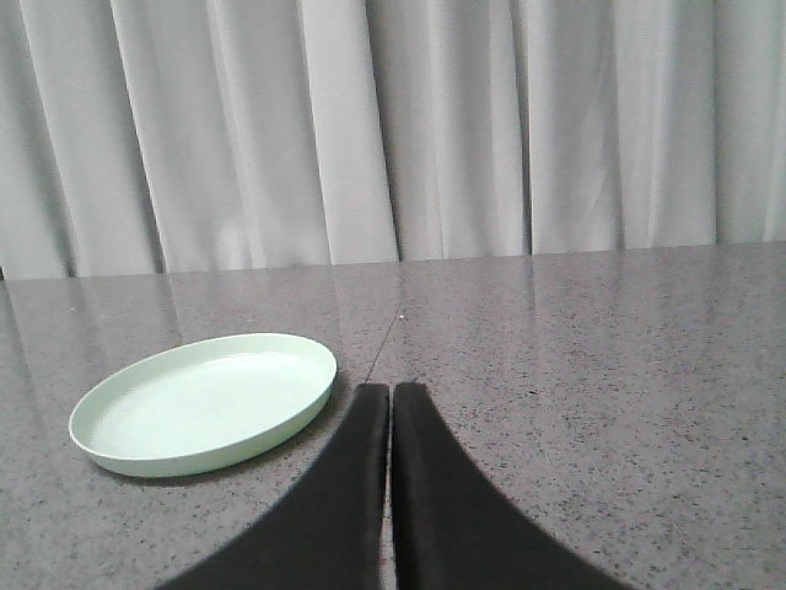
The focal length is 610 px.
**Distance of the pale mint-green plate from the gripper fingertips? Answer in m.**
0.365 meters.

